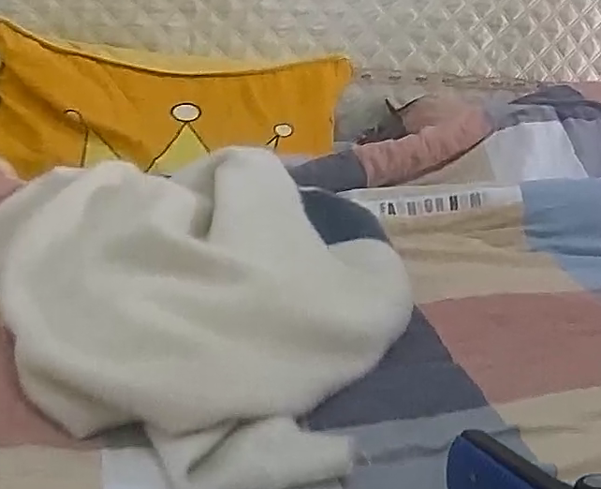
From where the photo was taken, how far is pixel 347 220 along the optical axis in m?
0.78

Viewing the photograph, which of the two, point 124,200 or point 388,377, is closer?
point 388,377

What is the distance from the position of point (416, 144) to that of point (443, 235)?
0.643 ft

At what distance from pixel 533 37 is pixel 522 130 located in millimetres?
406

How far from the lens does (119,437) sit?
516mm

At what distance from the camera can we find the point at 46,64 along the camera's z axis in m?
1.13

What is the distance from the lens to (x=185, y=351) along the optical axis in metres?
0.55

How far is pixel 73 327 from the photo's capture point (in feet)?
1.86

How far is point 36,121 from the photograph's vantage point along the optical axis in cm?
109.6

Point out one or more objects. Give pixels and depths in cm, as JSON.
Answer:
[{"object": "yellow crown pillow", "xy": [159, 112], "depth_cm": 115.2}, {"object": "cream garment", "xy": [197, 304], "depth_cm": 58.9}, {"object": "checked bedspread", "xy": [552, 342], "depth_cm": 69.5}]

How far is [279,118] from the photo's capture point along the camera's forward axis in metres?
1.18

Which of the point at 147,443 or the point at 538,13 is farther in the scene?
the point at 538,13

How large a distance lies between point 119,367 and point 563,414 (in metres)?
0.38

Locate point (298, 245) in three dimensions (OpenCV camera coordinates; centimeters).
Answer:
(-0.2, 0.1, 69.2)

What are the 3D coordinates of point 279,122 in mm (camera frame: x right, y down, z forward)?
(-34, -206, 1170)

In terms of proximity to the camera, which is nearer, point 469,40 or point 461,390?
point 461,390

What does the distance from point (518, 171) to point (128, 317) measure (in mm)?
686

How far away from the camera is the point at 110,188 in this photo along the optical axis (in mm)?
751
